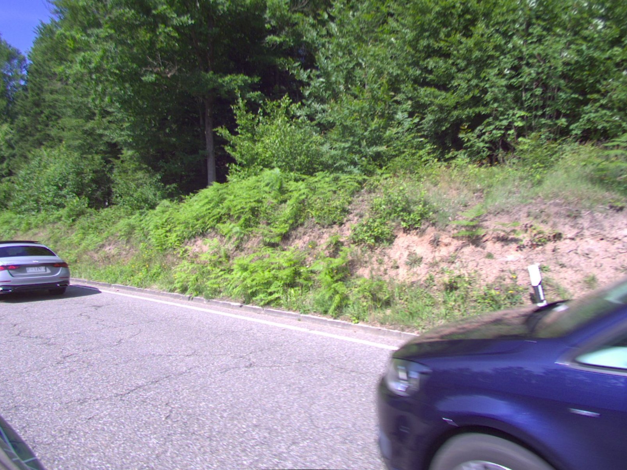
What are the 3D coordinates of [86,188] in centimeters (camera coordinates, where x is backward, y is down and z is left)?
(-2750, -317, 1615)

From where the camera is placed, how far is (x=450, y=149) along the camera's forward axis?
38.9 ft

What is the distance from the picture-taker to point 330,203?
9.31 m

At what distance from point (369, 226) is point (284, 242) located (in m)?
2.23

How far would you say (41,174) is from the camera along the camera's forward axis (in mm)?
27986

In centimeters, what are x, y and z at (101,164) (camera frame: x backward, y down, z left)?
(-2662, -471, 1456)

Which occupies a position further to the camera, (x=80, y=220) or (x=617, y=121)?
(x=80, y=220)

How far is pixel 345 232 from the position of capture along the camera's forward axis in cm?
852

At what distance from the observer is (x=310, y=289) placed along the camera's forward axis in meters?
7.85

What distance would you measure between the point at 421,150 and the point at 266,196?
4707 millimetres

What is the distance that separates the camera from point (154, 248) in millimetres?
13162

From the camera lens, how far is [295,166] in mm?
11823

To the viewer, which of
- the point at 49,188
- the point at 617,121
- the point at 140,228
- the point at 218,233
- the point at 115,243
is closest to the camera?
the point at 617,121

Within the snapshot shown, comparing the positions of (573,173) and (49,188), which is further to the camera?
(49,188)

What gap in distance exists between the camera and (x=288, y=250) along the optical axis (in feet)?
29.9

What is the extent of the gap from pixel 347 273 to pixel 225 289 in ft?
10.9

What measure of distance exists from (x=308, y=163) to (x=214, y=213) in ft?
10.6

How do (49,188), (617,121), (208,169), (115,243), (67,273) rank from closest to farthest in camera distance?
1. (617,121)
2. (67,273)
3. (115,243)
4. (208,169)
5. (49,188)

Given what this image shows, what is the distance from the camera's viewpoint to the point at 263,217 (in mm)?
10090

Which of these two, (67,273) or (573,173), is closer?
(573,173)

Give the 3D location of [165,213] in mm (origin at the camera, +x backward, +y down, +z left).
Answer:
(-15244, -830, 5809)

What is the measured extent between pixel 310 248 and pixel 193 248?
16.0ft

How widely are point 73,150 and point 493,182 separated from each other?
33.5 m
